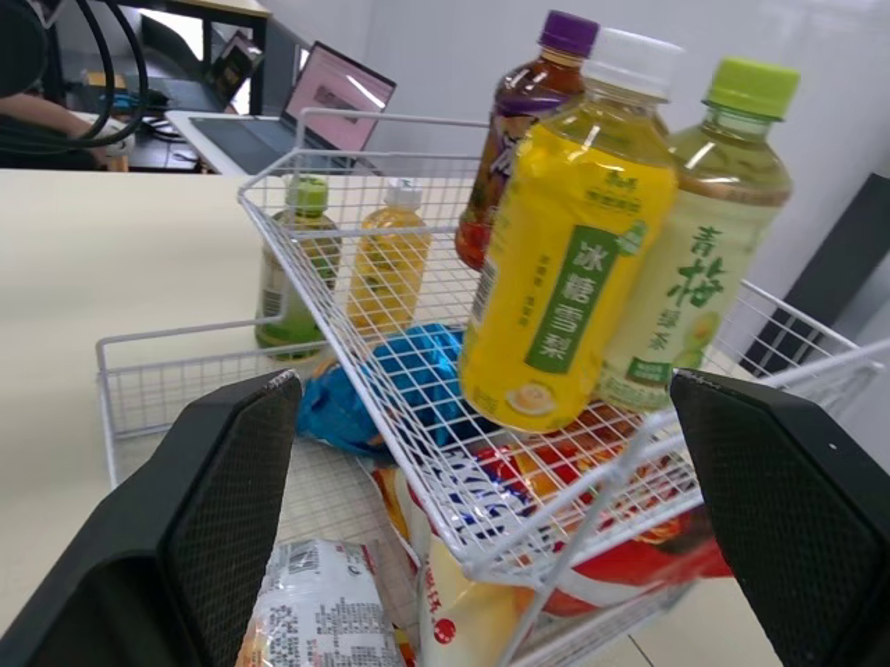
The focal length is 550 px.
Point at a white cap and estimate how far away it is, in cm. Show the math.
Pixel: (629, 61)
Edge pixels: (592, 50), (674, 73)
Apparent size = √((674 − 592)² + (73 − 50)²) = 85 px
Real size ≈ 3.0 cm
Distance = focal length × real size ÷ apparent size = 550 × 3.0 ÷ 85 = 19.4 cm
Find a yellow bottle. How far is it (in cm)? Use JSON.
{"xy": [591, 191], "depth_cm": 19.1}
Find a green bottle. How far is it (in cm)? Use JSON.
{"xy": [733, 179], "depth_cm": 20.7}
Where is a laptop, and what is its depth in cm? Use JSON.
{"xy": [331, 82], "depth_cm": 121.1}
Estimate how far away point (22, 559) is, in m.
0.318
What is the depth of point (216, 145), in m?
1.129
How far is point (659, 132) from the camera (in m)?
0.211
